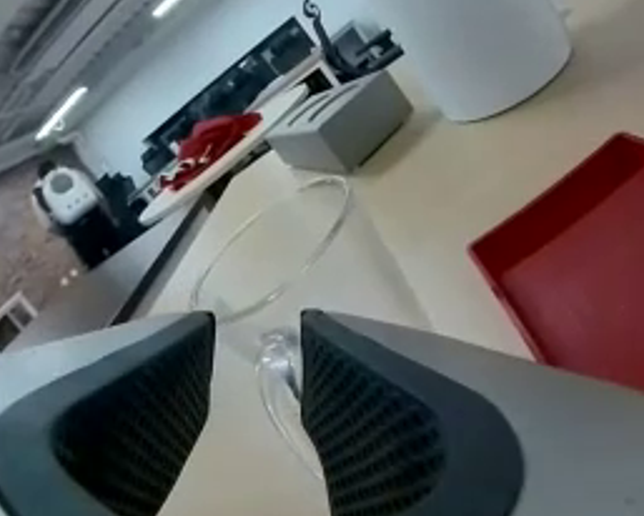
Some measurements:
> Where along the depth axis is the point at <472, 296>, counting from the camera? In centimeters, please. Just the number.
21.9
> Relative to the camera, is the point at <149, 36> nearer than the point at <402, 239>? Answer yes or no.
No
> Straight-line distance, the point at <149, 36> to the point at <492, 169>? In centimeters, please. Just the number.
555.9
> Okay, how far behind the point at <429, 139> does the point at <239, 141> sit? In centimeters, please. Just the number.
120.7
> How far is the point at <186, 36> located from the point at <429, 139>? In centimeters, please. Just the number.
528.3
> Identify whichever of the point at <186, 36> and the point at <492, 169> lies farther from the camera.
point at <186, 36>
